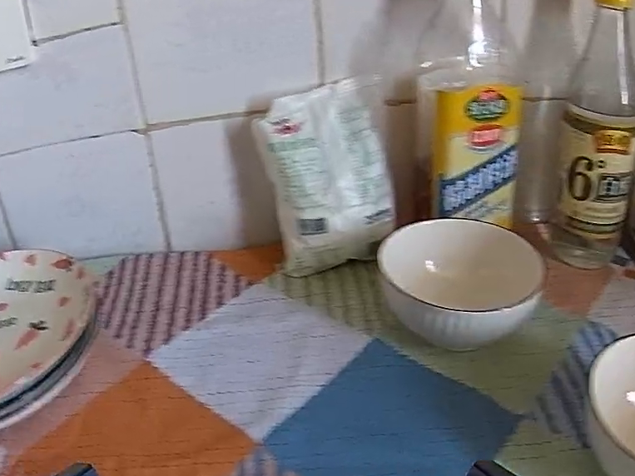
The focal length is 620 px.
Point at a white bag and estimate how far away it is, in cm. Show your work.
Pixel: (320, 146)
Opposite edges: (312, 92), (347, 260)
Size in pixels = √((347 − 312)² + (260 − 92)²) = 172 px
True size ≈ 13.9 cm
Depth = focal length × true size ÷ size in pixels = 620 × 13.9 ÷ 172 = 50.1 cm
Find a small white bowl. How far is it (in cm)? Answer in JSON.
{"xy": [458, 282], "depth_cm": 45.1}
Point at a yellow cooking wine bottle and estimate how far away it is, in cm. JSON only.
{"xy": [602, 116], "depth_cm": 41.2}
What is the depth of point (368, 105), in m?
0.47
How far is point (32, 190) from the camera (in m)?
0.52
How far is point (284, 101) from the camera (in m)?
0.46
